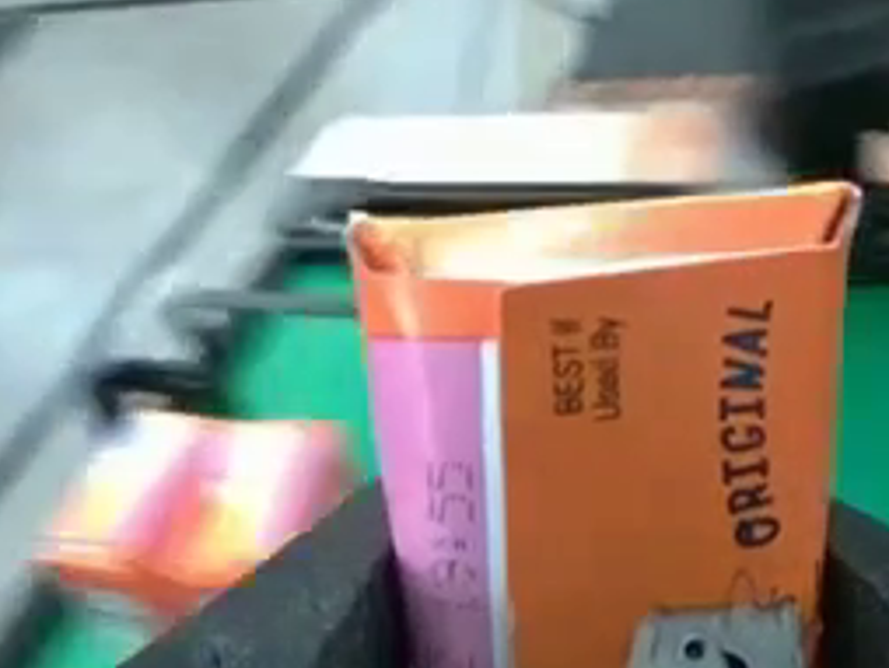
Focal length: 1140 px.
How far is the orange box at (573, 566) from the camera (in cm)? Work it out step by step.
Real size ~ 3.3 cm
Edge pixels: (400, 566), (824, 566)
Apparent size = 824 - 400 = 424 px
Distance from the camera = focal length * real size / apparent size = 1140 * 3.3 / 424 = 8.9 cm
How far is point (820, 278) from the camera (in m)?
0.084
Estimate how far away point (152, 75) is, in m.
3.213
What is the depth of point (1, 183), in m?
2.940
